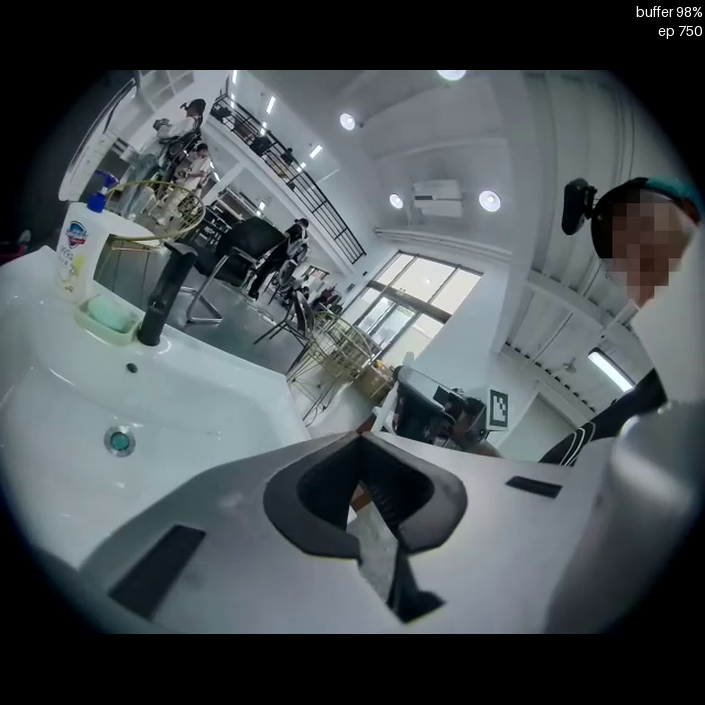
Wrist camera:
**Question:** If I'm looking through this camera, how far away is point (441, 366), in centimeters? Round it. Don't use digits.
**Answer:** Three hundred thirty centimetres.

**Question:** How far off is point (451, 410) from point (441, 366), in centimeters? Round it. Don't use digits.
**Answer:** Three hundred fifty-five centimetres.

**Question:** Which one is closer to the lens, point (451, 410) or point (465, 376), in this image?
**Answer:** Point (451, 410).

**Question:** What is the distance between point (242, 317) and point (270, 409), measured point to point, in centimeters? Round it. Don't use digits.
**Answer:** One hundred ninety-three centimetres.

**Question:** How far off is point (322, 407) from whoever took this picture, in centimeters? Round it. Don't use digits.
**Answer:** One hundred fifty-five centimetres.

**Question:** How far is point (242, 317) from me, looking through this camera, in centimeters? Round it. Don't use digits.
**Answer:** One hundred seventy-seven centimetres.

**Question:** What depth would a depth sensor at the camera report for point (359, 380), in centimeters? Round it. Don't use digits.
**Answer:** Three hundred forty-five centimetres.

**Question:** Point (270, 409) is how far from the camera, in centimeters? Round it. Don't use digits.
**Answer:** Thirty-three centimetres.

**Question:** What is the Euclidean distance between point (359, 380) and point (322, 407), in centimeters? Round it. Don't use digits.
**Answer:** One hundred ninety-five centimetres.

